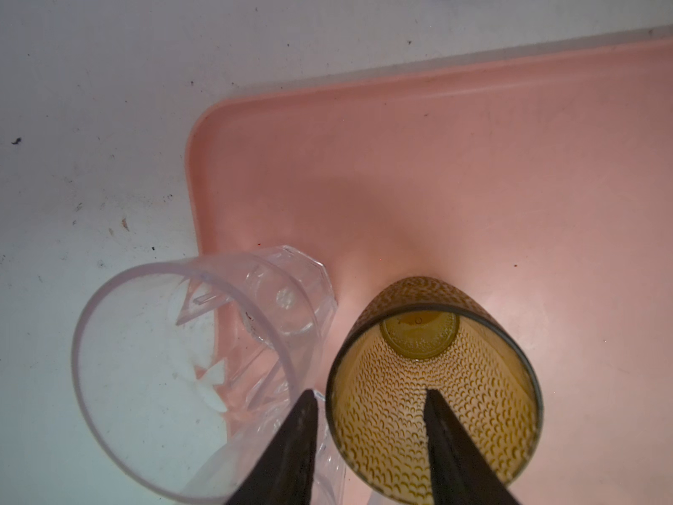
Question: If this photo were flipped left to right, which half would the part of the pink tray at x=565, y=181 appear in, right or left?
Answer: Left.

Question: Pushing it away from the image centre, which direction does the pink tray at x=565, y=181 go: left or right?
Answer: Right.

